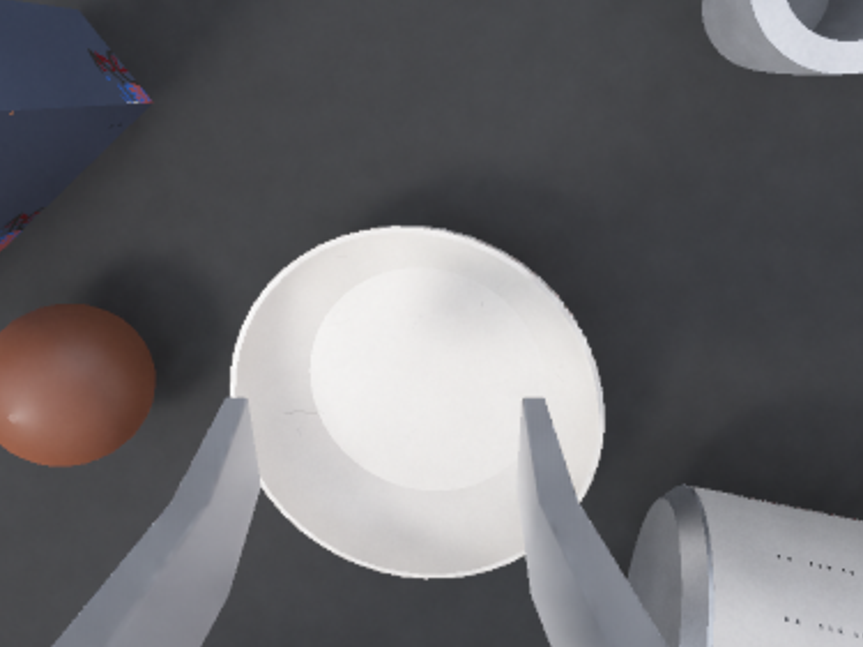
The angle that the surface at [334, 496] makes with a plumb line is 40°.
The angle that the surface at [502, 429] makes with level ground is 0°.
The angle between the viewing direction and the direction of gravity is 21°.
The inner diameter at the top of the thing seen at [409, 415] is 9 cm.
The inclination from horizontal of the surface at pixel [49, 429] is 23°.
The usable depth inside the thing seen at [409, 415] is 2 cm.
